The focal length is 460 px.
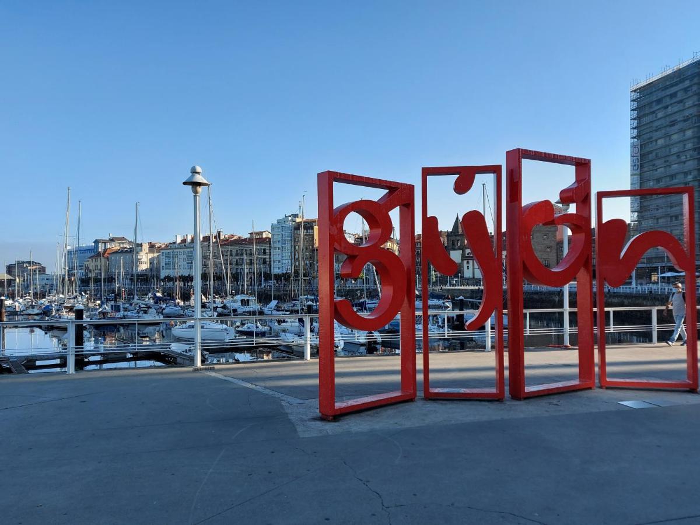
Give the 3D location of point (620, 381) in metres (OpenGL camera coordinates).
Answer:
(4.75, -2.09, -8.08)

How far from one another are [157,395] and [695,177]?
9064 cm

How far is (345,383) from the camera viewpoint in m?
8.67

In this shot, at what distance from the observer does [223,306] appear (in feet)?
169

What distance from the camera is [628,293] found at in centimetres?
5525

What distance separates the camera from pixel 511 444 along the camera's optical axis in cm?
523

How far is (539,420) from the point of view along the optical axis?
20.3 ft

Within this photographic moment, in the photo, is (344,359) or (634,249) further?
(344,359)

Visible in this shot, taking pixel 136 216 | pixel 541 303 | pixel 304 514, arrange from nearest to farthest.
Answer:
pixel 304 514 < pixel 136 216 < pixel 541 303

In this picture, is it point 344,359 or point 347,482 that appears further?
point 344,359

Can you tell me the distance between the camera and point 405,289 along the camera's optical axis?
707 centimetres

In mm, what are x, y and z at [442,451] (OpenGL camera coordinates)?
(1003, -2048, -5000)

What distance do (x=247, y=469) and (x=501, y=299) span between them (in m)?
4.62

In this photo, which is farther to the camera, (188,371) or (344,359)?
(344,359)

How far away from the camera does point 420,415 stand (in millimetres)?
6473

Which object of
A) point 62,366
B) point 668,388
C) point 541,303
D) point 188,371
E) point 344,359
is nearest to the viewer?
point 668,388

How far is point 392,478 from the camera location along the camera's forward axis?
429cm

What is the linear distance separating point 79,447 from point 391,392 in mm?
4253

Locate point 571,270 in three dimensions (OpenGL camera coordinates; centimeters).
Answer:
(373, -14, -776)

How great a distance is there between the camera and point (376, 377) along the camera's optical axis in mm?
9188

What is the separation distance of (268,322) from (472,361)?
32.9 metres

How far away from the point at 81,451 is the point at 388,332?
96.7ft

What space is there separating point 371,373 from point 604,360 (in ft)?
14.3
